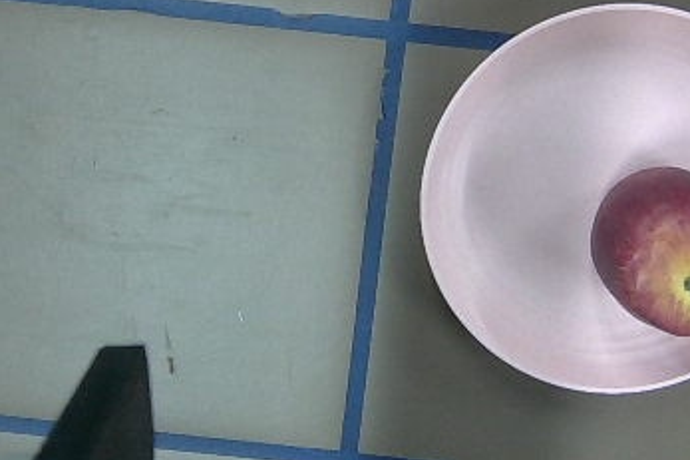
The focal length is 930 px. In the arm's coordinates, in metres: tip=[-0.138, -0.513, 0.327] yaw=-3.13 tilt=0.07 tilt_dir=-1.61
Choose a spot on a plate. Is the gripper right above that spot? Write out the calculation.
Plate: pixel (525, 164)
Going straight down, the gripper lands at: (395, 130)
Offset right in the image ≈ 0.067 m
Offset up in the image ≈ -0.018 m
Image right, in the arm's axes = (cos(yaw), sin(yaw)) = (cos(-3.13), sin(-3.13)) = (-1.000, -0.012)
Image up, in the arm's axes = (-sin(yaw), cos(yaw)) = (0.012, -1.000)
Move = offset right × image right + offset up × image up = 0.067 × (-1.000, -0.012) + (-0.018) × (0.012, -1.000) = (-0.067, 0.017) m
Goal = tip + move = (-0.138, -0.513) + (-0.067, 0.017) = (-0.205, -0.496) m
Distance to move = √((-0.067)² + 0.017²) = 0.069 m
Lined up (within 0.02 m)? 0.069 ≥ 0.02, so no
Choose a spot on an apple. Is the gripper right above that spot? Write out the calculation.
Apple: pixel (677, 249)
Going straight down, the gripper lands at: (395, 130)
Offset right in the image ≈ 0.124 m
Offset up in the image ≈ -0.046 m
Image right, in the arm's axes = (cos(yaw), sin(yaw)) = (cos(-3.13), sin(-3.13)) = (-1.000, -0.012)
Image up, in the arm's axes = (-sin(yaw), cos(yaw)) = (0.012, -1.000)
Move = offset right × image right + offset up × image up = 0.124 × (-1.000, -0.012) + (-0.046) × (0.012, -1.000) = (-0.125, 0.045) m
Goal = tip + move = (-0.138, -0.513) + (-0.125, 0.045) = (-0.263, -0.468) m
Distance to move = √((-0.125)² + 0.045²) = 0.133 m
Lined up (within 0.02 m)? 0.133 ≥ 0.02, so no
